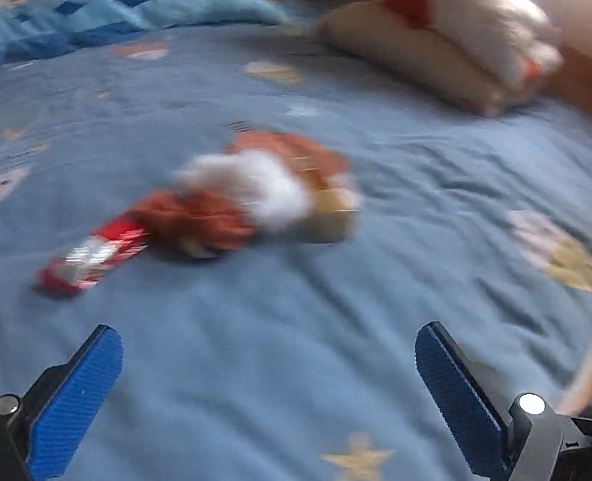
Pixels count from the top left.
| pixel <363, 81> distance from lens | 70.2 centimetres |
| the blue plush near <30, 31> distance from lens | 64.1 centimetres |
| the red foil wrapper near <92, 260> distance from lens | 21.8 centimetres |
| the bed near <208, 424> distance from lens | 18.0 centimetres |
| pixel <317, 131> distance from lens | 46.0 centimetres |
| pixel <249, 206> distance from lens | 27.2 centimetres |
